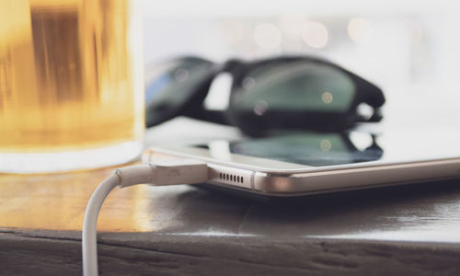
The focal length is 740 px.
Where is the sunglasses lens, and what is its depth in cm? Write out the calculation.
Position in the image: (291, 95)
Edges: (231, 102), (355, 87)
Apparent size = sqrt((355 - 231)^2 + (102 - 87)^2) = 125 px
True size: about 5.8 cm
Distance from the camera = focal length * true size / apparent size = 740 * 5.8 / 125 = 34.3 cm
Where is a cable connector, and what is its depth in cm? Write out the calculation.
Position in the image: (164, 173)
Edges: (118, 176), (207, 170)
Apparent size = sqrt((207 - 118)^2 + (176 - 170)^2) = 89 px
True size: about 2.7 cm
Distance from the camera = focal length * true size / apparent size = 740 * 2.7 / 89 = 22.4 cm
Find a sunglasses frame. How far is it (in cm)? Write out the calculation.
Position in the image: (276, 119)
Edges: (147, 108), (383, 104)
Apparent size = sqrt((383 - 147)^2 + (108 - 104)^2) = 236 px
True size: about 10.9 cm
Distance from the camera = focal length * true size / apparent size = 740 * 10.9 / 236 = 34.2 cm
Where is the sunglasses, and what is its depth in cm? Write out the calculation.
Position in the image: (263, 93)
Edges: (145, 87), (383, 98)
Apparent size = sqrt((383 - 145)^2 + (98 - 87)^2) = 238 px
True size: about 11.1 cm
Distance from the camera = focal length * true size / apparent size = 740 * 11.1 / 238 = 34.5 cm
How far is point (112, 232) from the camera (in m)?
0.211
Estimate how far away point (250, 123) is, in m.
0.341
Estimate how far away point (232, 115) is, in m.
0.339
